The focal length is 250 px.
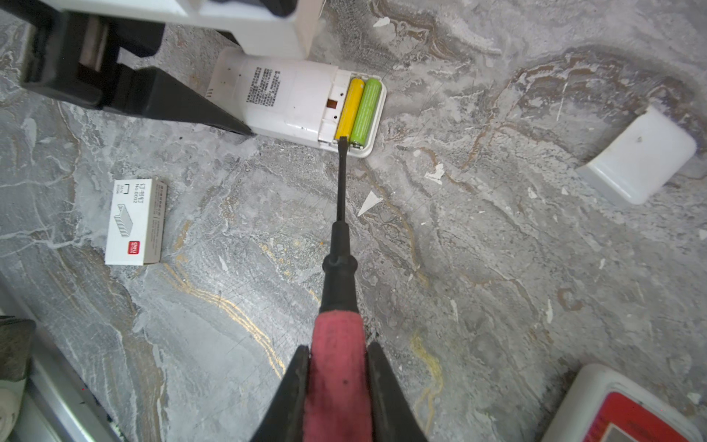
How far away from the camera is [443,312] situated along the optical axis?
0.156 meters

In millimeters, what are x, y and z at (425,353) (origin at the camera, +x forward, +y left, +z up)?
(154, -56, -80)

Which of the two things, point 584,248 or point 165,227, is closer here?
point 584,248

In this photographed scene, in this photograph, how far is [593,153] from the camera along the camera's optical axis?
0.159 m

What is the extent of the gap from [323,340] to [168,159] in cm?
18.7

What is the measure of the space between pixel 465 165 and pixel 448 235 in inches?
1.83

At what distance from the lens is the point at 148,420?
168mm

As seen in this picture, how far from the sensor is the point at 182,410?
16.6cm

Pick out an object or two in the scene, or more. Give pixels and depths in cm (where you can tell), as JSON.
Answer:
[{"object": "screwdriver", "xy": [341, 267]}, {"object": "table", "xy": [498, 267], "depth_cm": 15.6}, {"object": "cover", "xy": [637, 157]}]

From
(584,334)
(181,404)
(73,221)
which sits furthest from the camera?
(73,221)

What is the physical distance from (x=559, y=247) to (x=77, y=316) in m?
0.339

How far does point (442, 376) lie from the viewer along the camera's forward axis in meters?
0.151

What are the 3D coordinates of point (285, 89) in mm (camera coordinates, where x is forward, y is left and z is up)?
(171, 35, 82)

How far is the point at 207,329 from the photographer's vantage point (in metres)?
0.172

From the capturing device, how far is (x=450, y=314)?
6.11 inches

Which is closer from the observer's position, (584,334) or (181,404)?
(584,334)

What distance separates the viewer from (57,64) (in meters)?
0.088

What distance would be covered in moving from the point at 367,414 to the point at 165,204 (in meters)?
0.192
